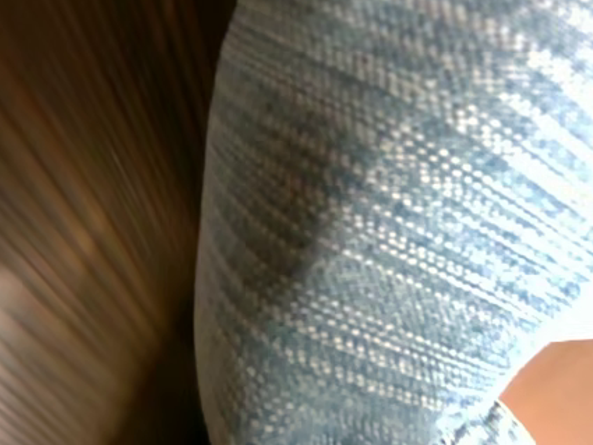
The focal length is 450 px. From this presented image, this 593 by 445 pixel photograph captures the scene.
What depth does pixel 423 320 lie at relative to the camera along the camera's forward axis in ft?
0.21

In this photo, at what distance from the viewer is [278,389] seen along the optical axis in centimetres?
6.6

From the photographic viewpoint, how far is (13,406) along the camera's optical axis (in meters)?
0.09

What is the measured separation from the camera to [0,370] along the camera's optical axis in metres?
0.08

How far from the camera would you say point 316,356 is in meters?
0.06

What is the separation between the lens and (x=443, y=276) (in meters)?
0.06

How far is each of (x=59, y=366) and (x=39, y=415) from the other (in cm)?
1.6

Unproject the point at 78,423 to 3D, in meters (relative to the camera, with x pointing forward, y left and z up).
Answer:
(0.107, 0.052, -0.048)

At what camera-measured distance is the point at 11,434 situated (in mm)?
94

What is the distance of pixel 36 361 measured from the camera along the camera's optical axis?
0.08 metres

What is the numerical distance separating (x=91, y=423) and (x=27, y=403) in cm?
2.4

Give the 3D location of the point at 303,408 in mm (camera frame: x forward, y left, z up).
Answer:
(66, -1, -27)

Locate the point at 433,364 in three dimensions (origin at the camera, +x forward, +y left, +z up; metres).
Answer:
(0.067, -0.020, -0.021)

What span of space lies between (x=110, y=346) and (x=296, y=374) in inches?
2.08

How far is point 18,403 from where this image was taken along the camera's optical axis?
8.8cm
